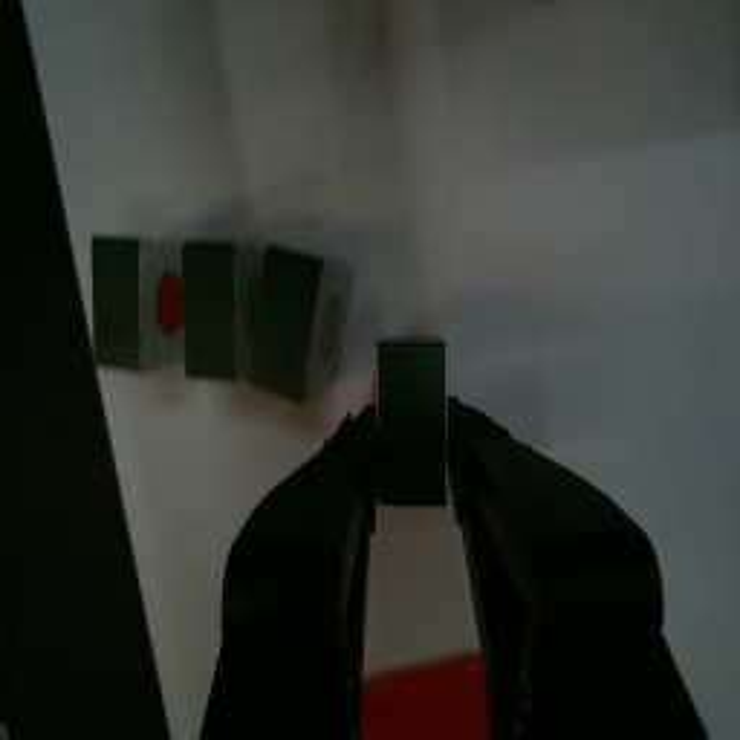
Q: Report the depth value at pixel (x=102, y=299).
A: Its depth is about 0.160 meters.
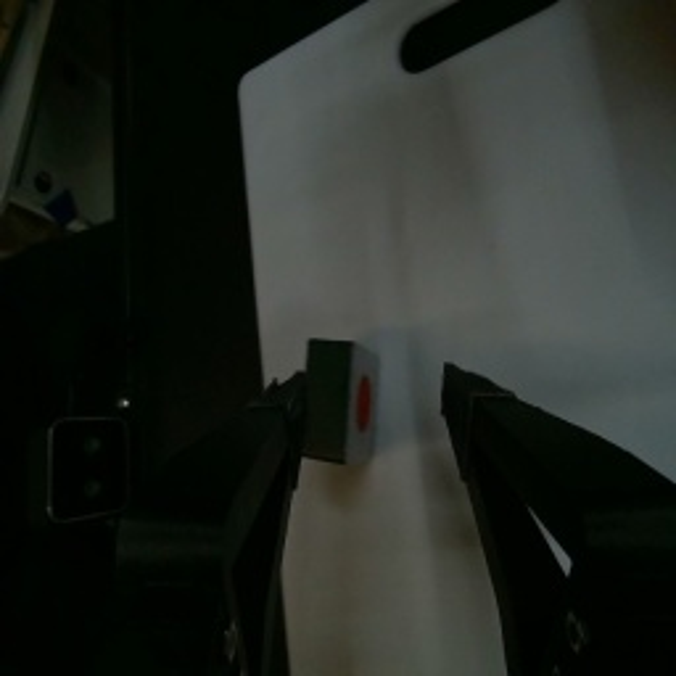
Q: Report the depth value at pixel (x=357, y=249).
A: Its depth is about 0.200 meters.
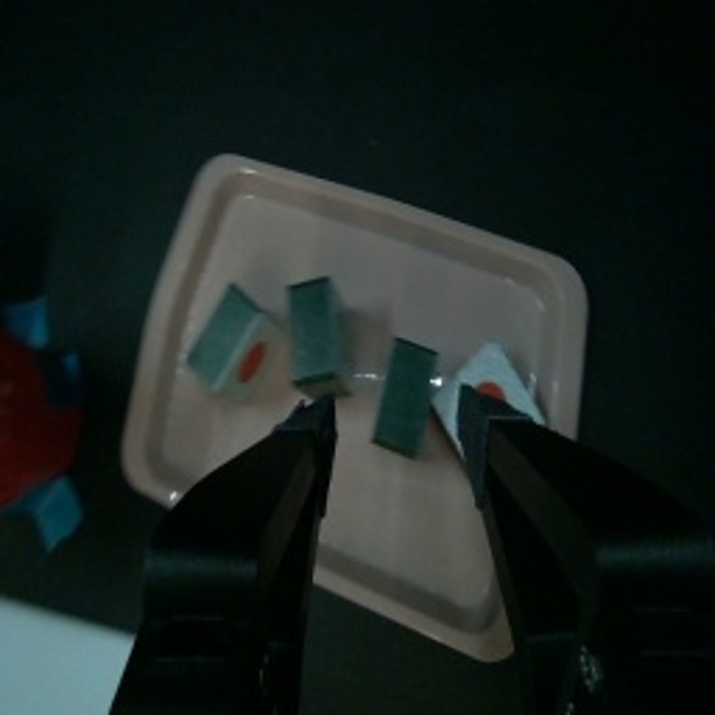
Q: Report the depth value at pixel (x=46, y=512).
A: Its depth is about 0.275 meters.
